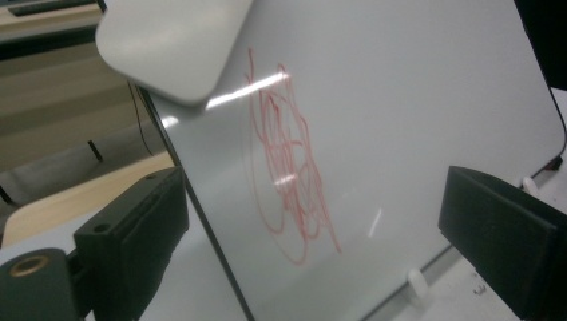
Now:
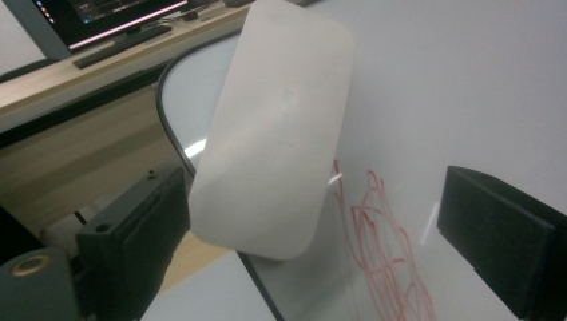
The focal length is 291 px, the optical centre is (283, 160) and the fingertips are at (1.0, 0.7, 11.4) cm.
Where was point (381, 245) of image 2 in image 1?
[282, 126]
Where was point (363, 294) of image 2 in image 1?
[260, 163]
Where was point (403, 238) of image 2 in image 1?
[303, 126]
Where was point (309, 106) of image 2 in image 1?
out of view
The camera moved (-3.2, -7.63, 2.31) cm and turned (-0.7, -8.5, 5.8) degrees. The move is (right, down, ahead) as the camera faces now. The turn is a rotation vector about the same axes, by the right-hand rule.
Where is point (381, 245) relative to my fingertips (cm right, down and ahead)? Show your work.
In image 1: (282, 126)
Lens distortion: small
Without the rotation = (282, 126) rotated by (0.7, 8.5, -5.8) degrees = (322, 120)
Disparity in y = 120 - 245 = -125 px
Pixels from centre = 120 - 160 = -40 px
Depth = (focal length * move down - pixels from centre * move ahead) / disparity = (291 * (-7.63) - (-40) * 2.31) / (-125) = (-2220.33 - (-92.4)) / (-125) = -2127.93 / (-125) = 17.0 cm
Right of the camera = (x - centre x) * depth / focal length = (381 - 283) * 17.0 / 291 = 5.7 cm
Down from the camera = (y - centre y) * depth / focal length = (245 - 160) * 17.0 / 291 = 5.0 cm
Offset = (right, down, depth) - fingertips = (5.7, 5.0, 17.0) - (1.0, 0.7, 11.4) = (4.7, 4.3, 5.6) cm
Between the fingers? no
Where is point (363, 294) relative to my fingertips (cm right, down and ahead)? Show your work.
In image 1: (260, 163)
Lens distortion: small
Without the rotation = (260, 163) rotated by (0.7, 8.5, -5.8) degrees = (303, 160)
Disparity in y = 160 - 294 = -134 px
Pixels from centre = 160 - 160 = 0 px
Depth = (focal length * move down - pixels from centre * move ahead) / disparity = (291 * (-7.63) - 0 * 2.31) / (-134) = (-2220.33 - 0) / (-134) = -2220.33 / (-134) = 16.6 cm
Right of the camera = (x - centre x) * depth / focal length = (363 - 283) * 16.6 / 291 = 4.6 cm
Down from the camera = (y - centre y) * depth / focal length = (294 - 160) * 16.6 / 291 = 7.6 cm
Offset = (right, down, depth) - fingertips = (4.6, 7.6, 16.6) - (1.0, 0.7, 11.4) = (3.6, 6.9, 5.2) cm
Between the fingers? no
